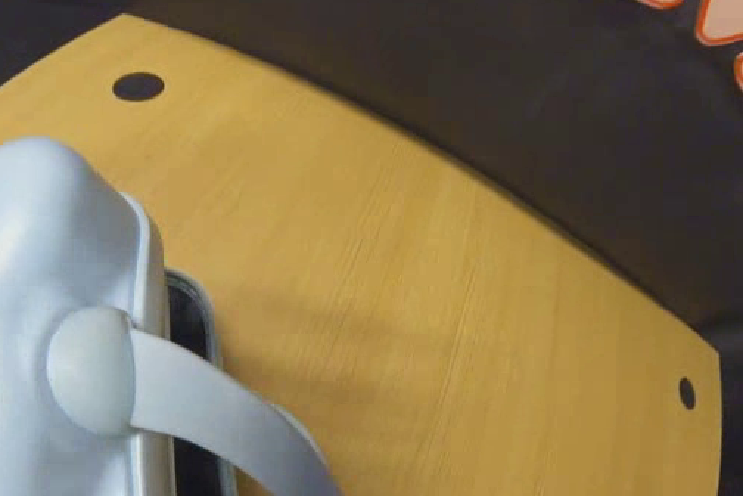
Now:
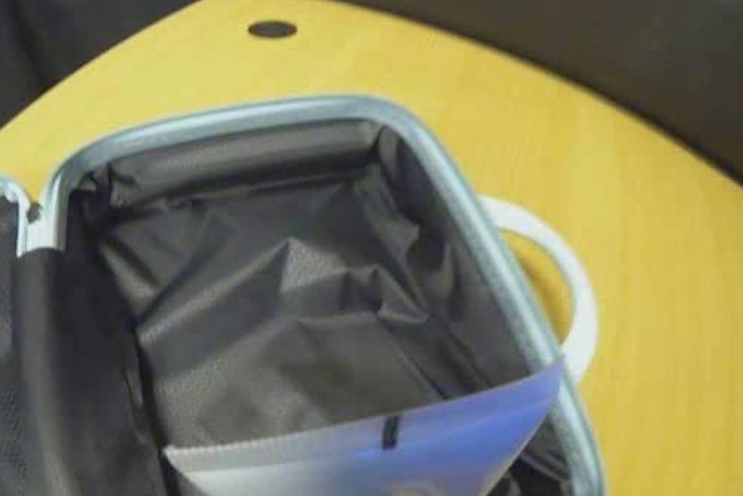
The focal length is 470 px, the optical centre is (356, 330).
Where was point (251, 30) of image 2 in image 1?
[118, 86]
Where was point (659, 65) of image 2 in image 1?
[538, 144]
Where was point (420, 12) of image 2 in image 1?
[302, 64]
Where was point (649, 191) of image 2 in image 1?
[492, 275]
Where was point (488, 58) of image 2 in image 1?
[361, 120]
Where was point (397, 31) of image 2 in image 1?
[273, 86]
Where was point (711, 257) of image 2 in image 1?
[543, 341]
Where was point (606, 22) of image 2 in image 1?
[491, 98]
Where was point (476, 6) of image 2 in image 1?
[359, 66]
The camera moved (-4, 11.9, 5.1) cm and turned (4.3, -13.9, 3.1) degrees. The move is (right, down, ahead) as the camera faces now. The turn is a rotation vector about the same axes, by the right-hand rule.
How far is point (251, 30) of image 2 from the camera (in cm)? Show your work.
In image 1: (118, 86)
Lens distortion: too large to triangulate
Estimated depth ≈ 40.5 cm
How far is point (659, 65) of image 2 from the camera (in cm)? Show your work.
In image 1: (538, 144)
Lens distortion: too large to triangulate
Estimated depth ≈ 36.4 cm
